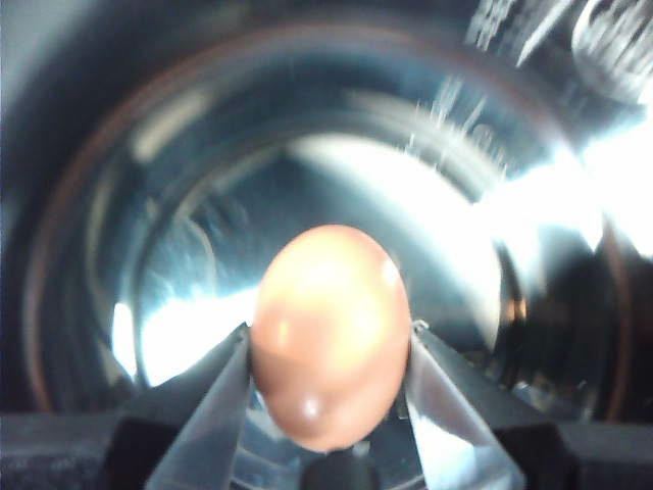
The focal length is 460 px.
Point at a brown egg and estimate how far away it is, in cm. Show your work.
Location: (332, 326)
Edges: (330, 226), (330, 449)
Apparent size = 449 - 226 = 223 px
Real size ≈ 5.6 cm
Distance = focal length * real size / apparent size = 460 * 5.6 / 223 = 11.6 cm
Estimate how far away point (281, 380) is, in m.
0.107
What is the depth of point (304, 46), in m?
0.187
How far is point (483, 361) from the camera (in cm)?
18.9
